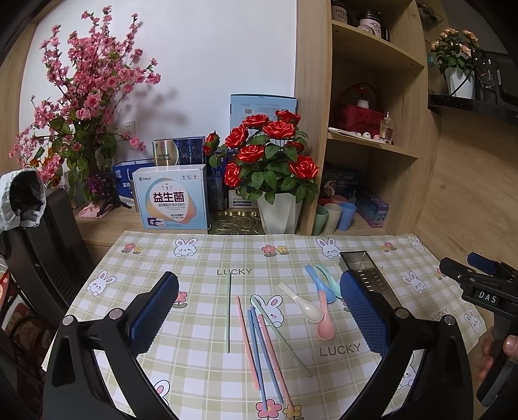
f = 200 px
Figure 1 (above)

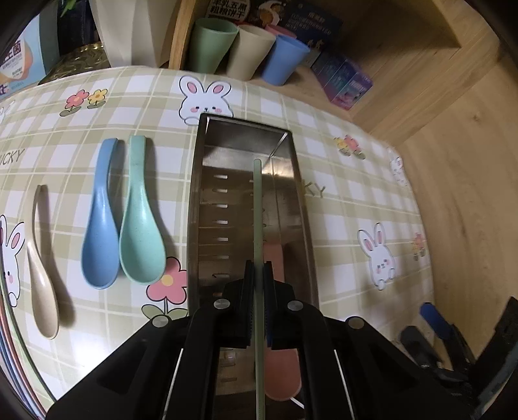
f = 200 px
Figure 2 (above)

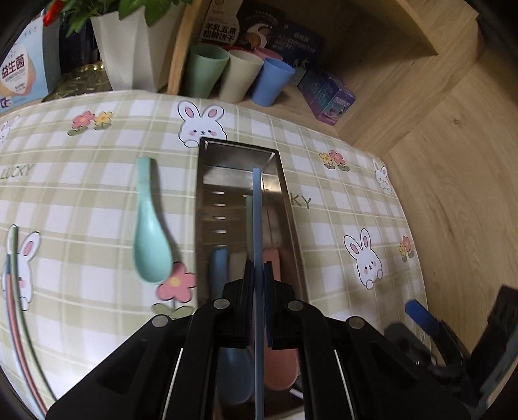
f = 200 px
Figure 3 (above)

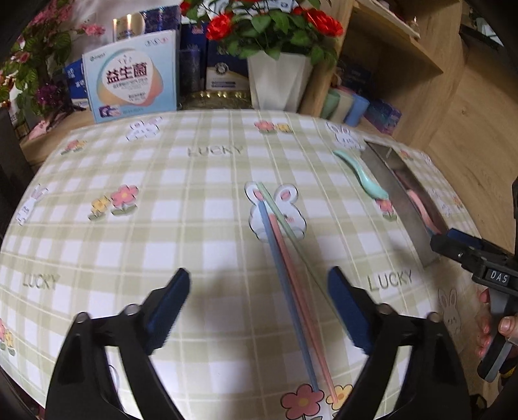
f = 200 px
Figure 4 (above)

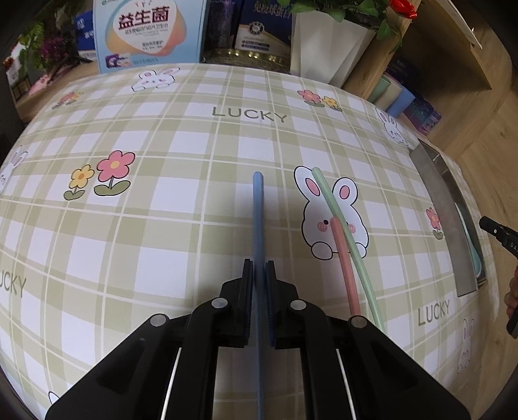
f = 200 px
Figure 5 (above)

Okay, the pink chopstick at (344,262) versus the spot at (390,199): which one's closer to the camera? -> pink chopstick at (344,262)
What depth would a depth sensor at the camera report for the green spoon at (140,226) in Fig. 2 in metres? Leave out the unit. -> 0.138
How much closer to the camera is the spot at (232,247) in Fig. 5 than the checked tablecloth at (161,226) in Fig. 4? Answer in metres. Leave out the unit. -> 0.075
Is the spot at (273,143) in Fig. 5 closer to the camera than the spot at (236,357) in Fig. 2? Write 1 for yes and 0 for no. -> 0
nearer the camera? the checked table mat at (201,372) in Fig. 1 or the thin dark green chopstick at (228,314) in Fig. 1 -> checked table mat
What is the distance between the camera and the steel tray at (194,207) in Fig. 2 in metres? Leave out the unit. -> 0.131
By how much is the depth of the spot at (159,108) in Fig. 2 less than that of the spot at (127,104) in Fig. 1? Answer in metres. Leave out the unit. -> 0.527
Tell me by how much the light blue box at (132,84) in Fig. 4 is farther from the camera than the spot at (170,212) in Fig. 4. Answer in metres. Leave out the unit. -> 0.132
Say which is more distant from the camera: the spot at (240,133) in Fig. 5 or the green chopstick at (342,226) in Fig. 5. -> spot at (240,133) in Fig. 5
